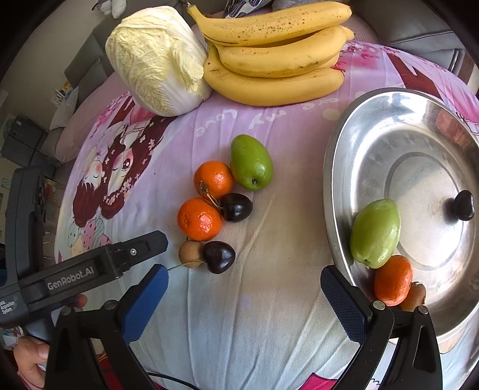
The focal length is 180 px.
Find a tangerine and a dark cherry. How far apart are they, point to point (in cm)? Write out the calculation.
Tangerine: at (200, 221), depth ≈ 14.6 cm
Dark cherry: at (218, 255), depth ≈ 14.7 cm
Difference in the image plane ≈ 3.1 cm
Depth difference = 14.7 - 14.6 = 0.1 cm
Straight-line distance = √(difference in the image plane² + depth difference²) = √(3.1² + 0.1²) = 3.1 cm
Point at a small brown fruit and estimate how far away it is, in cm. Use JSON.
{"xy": [190, 251], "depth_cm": 15.6}
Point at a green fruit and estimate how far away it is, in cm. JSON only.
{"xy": [376, 226], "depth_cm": 9.7}
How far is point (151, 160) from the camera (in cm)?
23.2
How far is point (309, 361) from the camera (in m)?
0.108
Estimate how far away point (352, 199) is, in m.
0.131
